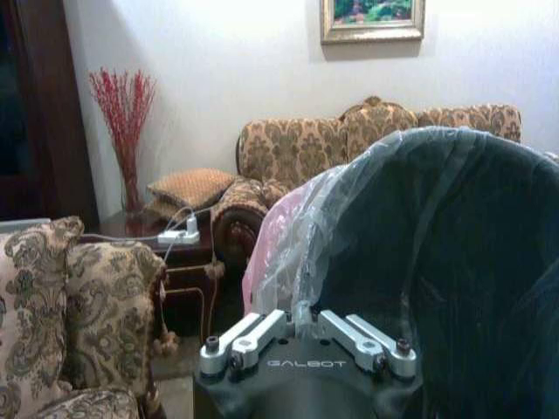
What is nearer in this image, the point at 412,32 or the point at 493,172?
the point at 493,172

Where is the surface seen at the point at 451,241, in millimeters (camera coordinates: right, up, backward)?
(186, -24, -308)

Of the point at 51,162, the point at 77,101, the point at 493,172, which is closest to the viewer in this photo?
the point at 493,172

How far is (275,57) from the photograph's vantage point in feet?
6.980

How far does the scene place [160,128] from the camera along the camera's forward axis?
2.150 metres

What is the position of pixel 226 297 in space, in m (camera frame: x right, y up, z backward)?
(-0.294, -0.343, -1.529)

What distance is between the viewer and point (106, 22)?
2.011 metres

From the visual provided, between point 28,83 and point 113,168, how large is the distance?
0.633 m

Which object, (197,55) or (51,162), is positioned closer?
(51,162)

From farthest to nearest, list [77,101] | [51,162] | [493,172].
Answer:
[77,101]
[51,162]
[493,172]

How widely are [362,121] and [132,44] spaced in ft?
5.574

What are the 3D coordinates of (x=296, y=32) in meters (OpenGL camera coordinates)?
(0.114, 1.004, -2.111)

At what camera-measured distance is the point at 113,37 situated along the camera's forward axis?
6.657 ft

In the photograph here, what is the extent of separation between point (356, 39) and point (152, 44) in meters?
1.509

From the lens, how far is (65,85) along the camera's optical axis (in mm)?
1923

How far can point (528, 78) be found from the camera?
2.284m

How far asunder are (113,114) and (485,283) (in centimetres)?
217.1

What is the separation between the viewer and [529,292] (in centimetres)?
26.9

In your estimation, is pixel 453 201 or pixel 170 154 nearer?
pixel 453 201

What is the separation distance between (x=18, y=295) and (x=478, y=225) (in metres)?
0.984

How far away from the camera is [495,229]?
281 millimetres

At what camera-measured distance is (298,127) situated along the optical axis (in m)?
1.939

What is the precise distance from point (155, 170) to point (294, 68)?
122.4cm
